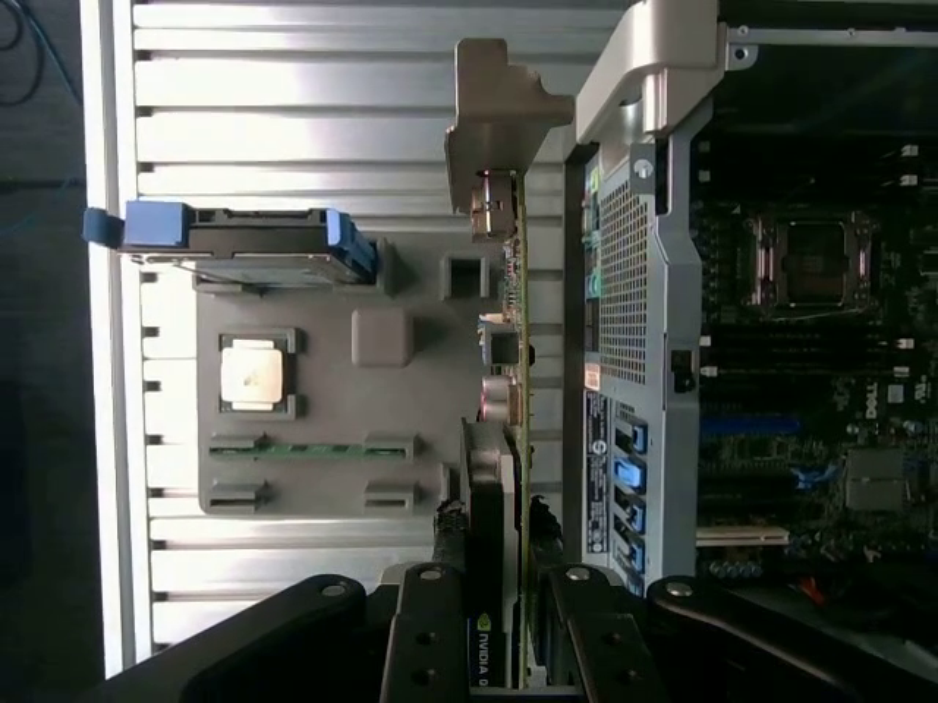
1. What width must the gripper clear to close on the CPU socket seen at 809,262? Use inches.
3 inches
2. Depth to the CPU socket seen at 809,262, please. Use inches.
16 inches
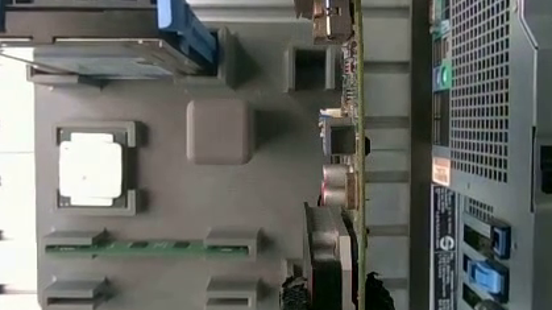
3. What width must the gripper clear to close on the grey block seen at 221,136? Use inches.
1 inch
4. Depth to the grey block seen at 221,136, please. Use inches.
9 inches
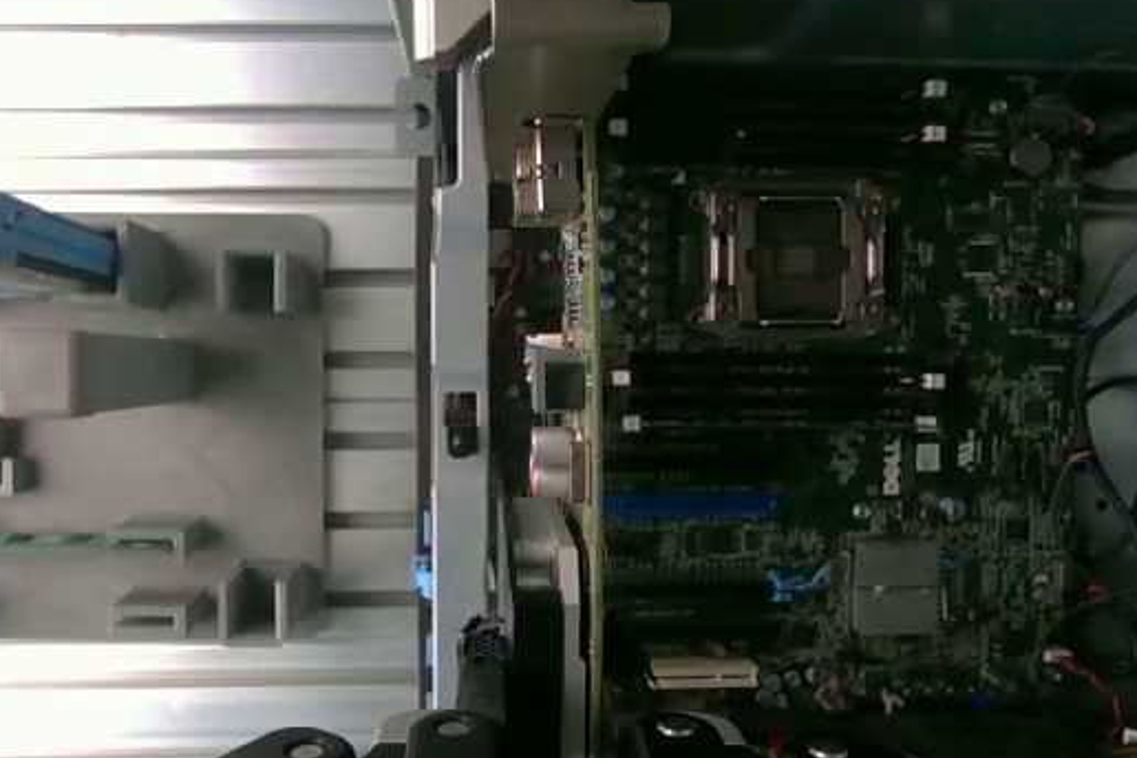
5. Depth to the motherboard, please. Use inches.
16 inches
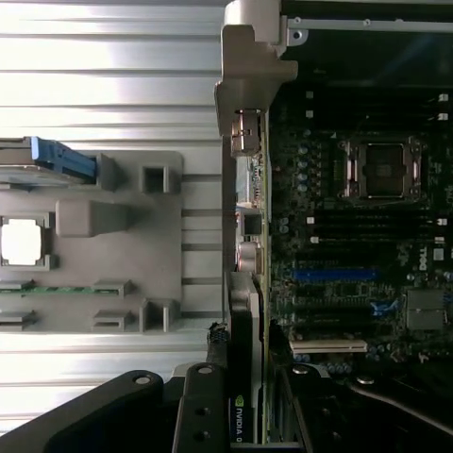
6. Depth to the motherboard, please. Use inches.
16 inches
